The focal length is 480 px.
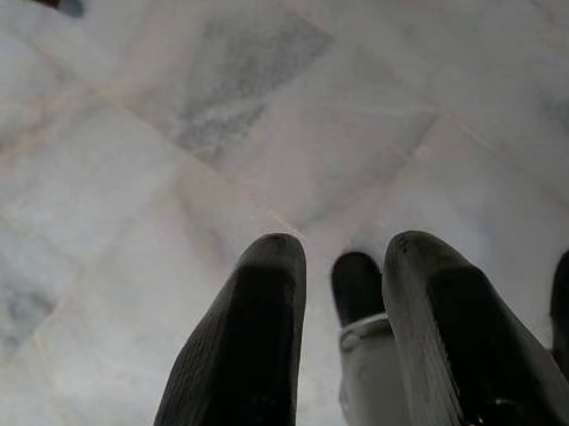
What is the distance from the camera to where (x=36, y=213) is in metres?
0.726

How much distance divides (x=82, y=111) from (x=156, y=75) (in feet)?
0.410

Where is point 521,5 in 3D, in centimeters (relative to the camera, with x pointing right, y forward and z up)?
(31.1, 61.5, 27.3)

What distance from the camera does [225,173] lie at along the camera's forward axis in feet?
2.217

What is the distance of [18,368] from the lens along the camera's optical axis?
723 millimetres

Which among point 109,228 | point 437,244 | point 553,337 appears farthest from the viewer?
point 109,228

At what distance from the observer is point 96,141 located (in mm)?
713

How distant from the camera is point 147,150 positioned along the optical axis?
0.697 meters

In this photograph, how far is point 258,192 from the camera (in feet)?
2.187

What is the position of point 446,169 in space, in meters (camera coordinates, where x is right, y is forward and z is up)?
(0.213, 0.623, 0.056)

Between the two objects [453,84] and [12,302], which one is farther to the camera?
[12,302]

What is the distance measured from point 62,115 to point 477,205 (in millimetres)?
604

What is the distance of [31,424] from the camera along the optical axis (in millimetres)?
718

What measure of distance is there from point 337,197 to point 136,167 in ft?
0.954

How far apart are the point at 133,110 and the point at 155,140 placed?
0.184 ft

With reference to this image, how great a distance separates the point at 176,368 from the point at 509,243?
61.9 centimetres

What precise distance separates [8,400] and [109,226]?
0.300 meters

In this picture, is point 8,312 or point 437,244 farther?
point 8,312

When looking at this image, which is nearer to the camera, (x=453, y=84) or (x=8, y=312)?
(x=453, y=84)

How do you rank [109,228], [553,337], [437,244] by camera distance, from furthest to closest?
[109,228], [553,337], [437,244]

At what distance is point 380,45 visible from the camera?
2.108ft

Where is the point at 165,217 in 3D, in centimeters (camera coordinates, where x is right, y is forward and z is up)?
(-16.8, 69.0, -0.6)

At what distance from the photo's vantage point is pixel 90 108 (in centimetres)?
71.7
